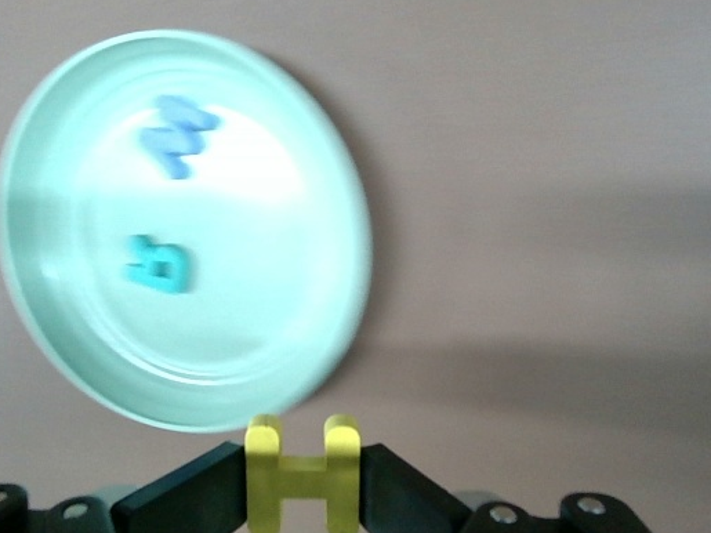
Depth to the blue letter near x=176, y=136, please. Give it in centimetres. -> 26.7 cm
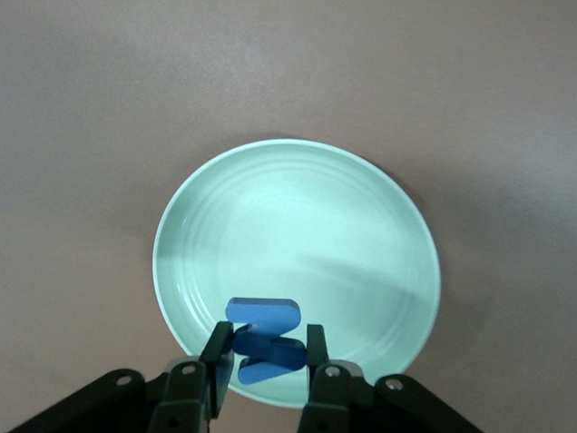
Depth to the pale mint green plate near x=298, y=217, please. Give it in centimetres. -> 25.0 cm
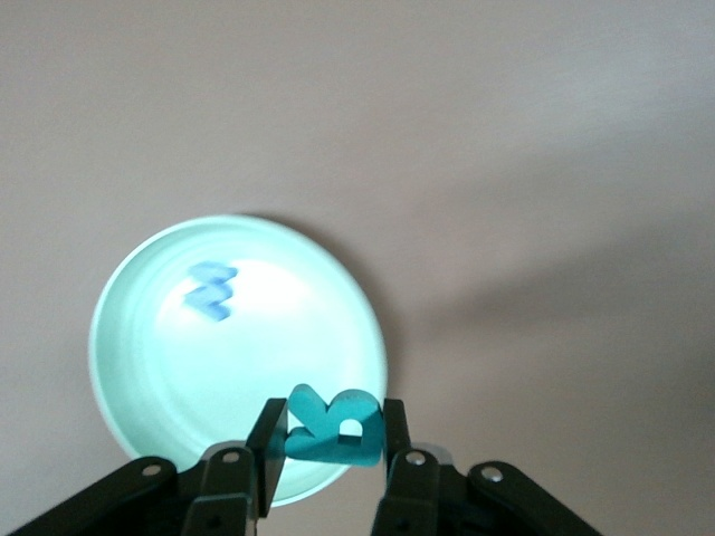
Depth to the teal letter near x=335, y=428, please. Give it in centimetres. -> 14.7 cm
